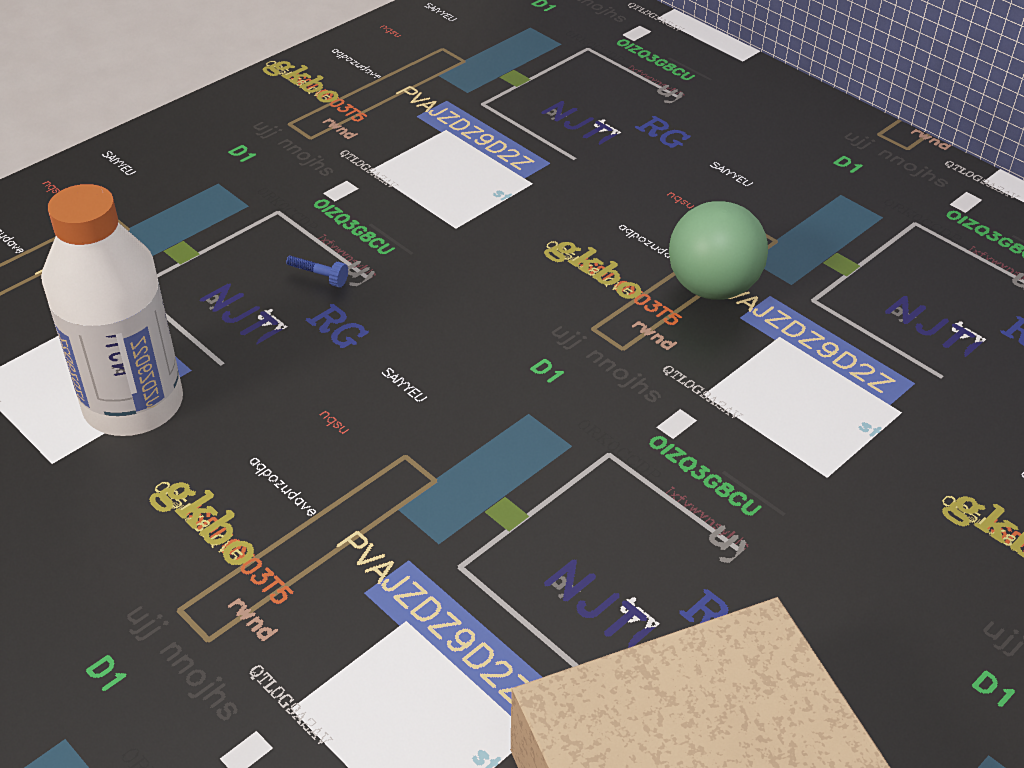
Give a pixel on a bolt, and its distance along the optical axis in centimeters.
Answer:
[332, 272], 79.0 centimeters

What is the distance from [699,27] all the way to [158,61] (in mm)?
1831

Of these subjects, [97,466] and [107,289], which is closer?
[107,289]

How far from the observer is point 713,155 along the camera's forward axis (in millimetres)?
898

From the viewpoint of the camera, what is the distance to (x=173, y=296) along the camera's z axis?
79.1cm

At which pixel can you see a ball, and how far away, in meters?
(718,250), 0.755 meters

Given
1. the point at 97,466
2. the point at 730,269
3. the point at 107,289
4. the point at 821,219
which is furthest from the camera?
the point at 821,219

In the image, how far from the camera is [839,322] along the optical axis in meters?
0.783

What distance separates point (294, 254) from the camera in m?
0.820

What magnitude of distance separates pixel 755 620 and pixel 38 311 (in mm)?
453

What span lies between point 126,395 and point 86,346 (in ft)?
0.122

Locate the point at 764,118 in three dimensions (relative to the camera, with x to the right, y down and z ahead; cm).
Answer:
(17.4, -18.3, 93.0)

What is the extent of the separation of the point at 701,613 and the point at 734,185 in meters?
0.340

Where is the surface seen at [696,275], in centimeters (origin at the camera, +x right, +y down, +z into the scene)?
(10.4, -6.1, 76.5)

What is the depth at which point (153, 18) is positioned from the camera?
2.724 metres

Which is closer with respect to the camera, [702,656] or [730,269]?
[702,656]

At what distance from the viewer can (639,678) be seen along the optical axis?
0.553m

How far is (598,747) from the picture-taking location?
530 mm

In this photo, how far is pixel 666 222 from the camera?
2.779 ft
